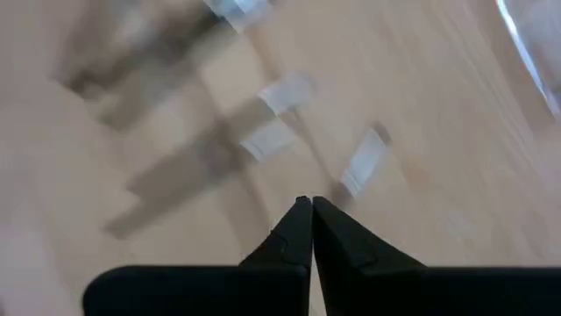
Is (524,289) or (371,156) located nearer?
(524,289)

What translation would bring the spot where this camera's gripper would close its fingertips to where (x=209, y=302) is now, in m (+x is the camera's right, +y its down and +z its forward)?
(-0.020, -0.001, -0.074)

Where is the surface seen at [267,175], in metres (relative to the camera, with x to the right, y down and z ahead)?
(-0.009, 0.010, 0.187)

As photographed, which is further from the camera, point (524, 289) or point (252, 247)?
point (252, 247)

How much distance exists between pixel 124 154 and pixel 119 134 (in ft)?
0.04

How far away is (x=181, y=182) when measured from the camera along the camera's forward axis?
184mm

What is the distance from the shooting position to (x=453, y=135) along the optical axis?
193 millimetres

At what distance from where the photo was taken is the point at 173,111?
0.607 feet

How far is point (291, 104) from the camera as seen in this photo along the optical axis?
188 mm

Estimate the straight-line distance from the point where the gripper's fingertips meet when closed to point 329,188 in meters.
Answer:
0.08

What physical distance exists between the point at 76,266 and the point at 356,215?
18.3cm

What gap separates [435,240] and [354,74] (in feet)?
0.41

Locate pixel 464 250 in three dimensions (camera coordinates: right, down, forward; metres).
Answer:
(0.124, 0.061, 0.191)

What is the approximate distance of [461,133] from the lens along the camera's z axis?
19.3 centimetres

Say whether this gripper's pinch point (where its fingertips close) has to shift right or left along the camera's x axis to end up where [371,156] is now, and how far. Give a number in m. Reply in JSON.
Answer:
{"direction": "right", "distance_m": 0.049}

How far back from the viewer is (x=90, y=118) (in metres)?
0.18

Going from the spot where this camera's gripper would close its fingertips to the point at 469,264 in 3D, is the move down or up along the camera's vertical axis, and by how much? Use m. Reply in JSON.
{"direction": "down", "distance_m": 0.053}

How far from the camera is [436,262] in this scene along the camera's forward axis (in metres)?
0.19

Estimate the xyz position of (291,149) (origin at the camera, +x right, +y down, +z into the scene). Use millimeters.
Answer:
(6, -7, 188)

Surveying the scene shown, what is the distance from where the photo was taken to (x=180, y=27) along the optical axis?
0.19 m

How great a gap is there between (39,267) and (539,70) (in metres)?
0.36

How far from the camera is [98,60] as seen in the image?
0.603 ft

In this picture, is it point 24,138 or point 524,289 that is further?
point 24,138

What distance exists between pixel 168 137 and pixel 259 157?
0.06 metres

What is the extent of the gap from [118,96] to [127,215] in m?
0.08
